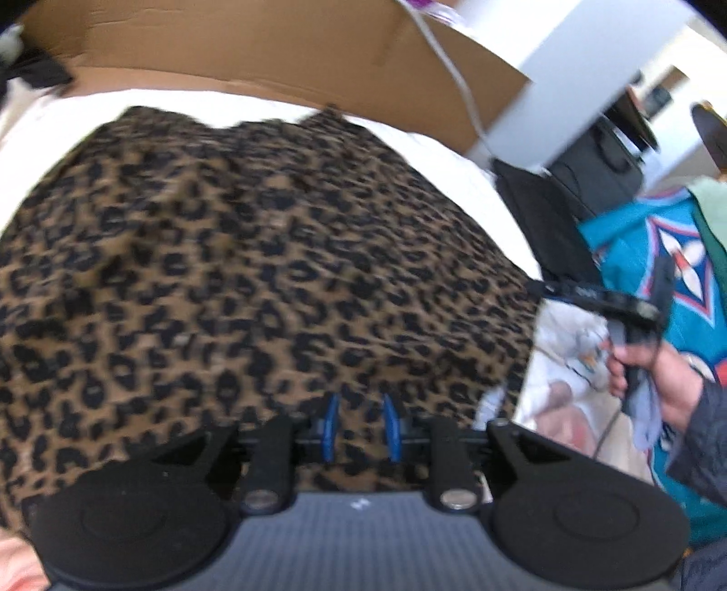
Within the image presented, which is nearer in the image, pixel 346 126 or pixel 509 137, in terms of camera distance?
pixel 346 126

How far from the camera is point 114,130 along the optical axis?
23.9 centimetres

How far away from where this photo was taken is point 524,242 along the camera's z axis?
50.5 cm

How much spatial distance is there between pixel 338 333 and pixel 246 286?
8.3cm

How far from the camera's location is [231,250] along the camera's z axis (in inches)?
10.39

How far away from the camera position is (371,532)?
0.050 metres

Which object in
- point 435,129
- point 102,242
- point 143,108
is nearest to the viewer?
point 102,242

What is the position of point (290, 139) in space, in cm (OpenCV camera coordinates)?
(-8.2, -20.6, 34.5)

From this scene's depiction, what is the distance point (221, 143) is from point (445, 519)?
366 mm

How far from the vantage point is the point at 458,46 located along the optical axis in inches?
14.08

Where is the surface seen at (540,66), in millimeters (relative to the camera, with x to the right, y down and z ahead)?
(285, -406, 372)

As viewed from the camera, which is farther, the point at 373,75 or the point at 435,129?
the point at 435,129

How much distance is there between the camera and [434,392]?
287 mm

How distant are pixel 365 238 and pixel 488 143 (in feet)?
1.195

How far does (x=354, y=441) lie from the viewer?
23.6 cm

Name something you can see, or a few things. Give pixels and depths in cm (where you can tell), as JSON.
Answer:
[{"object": "white sheet", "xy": [454, 172], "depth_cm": 51.9}, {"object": "leopard-print garment", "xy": [254, 272], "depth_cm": 26.5}, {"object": "teal printed cloth", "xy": [658, 249]}]

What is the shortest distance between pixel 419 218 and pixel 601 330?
40.9 centimetres

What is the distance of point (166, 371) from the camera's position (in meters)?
0.200
